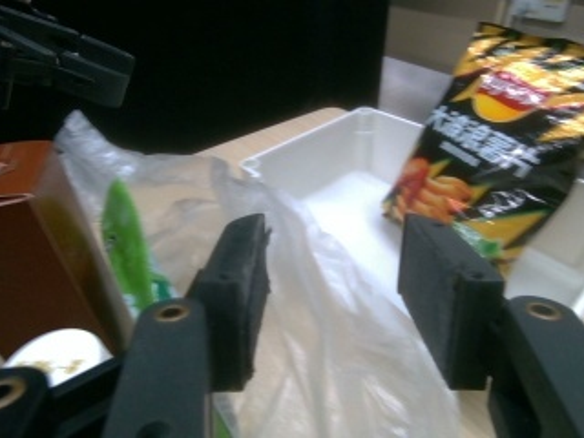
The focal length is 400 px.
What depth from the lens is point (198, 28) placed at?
1231 mm

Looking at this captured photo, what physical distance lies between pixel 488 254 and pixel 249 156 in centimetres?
34.7

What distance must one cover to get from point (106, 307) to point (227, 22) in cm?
126.1

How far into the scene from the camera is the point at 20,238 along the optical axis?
0.542 ft

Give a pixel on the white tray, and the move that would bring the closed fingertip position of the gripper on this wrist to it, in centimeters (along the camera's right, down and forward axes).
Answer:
(349, 172), offset (6.1, -6.5, 38.5)

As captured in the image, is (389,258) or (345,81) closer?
(389,258)

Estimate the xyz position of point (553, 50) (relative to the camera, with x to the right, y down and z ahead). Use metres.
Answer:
(0.209, -0.135, 0.311)

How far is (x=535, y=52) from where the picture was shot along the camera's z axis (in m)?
0.318

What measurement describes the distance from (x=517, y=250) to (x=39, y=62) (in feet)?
1.165

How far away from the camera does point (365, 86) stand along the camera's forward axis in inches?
53.97

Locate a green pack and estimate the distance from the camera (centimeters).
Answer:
(126, 247), 19.5 centimeters

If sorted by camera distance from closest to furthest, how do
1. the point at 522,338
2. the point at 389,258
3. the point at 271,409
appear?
the point at 522,338
the point at 271,409
the point at 389,258

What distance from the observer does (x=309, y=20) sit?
4.550ft

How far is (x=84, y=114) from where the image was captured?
116.2 cm

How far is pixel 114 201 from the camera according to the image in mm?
220

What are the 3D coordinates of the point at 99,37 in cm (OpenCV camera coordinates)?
(-52.4, -49.5, 108.3)

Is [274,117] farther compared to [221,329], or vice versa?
[274,117]

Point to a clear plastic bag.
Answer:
(314, 302)

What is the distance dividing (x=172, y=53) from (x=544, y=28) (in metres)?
1.212

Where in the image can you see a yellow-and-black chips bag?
(506, 137)

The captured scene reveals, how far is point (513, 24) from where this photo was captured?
1352mm
